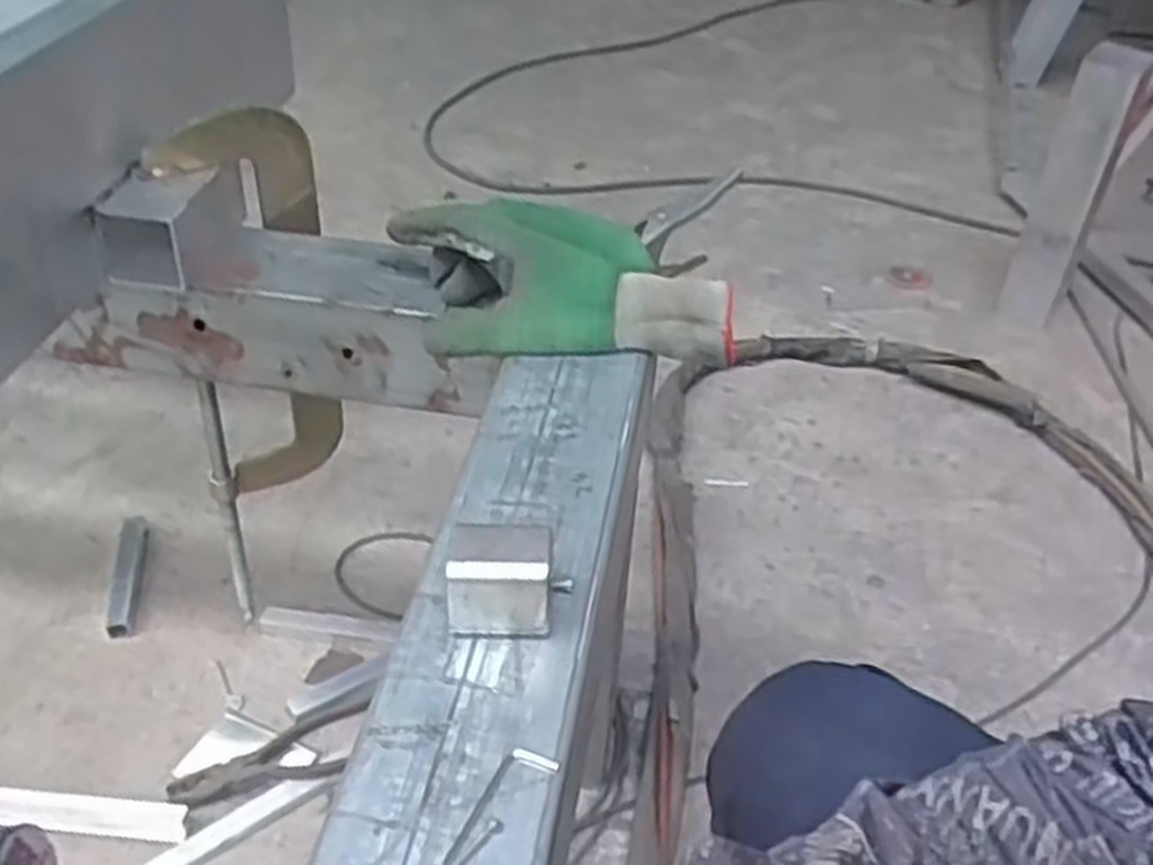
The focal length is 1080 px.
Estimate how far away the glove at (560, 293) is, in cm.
64.1
